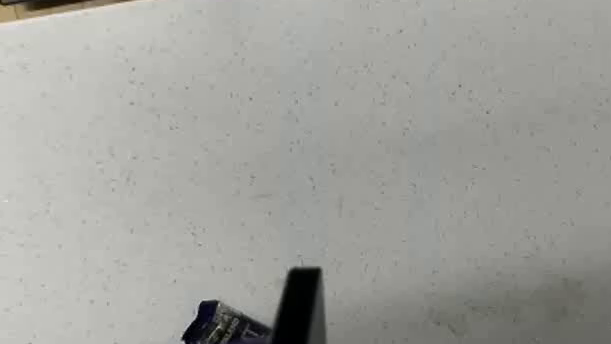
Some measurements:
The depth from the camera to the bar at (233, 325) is 0.58 meters.
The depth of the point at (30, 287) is 0.58 meters.
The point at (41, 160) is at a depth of 0.57 meters.
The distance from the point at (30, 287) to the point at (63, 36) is 0.19 meters.
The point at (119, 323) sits 0.58 meters from the camera.
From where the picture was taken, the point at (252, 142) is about 0.57 meters away.
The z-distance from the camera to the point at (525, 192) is 0.58 meters.
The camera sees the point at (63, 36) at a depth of 0.56 meters.
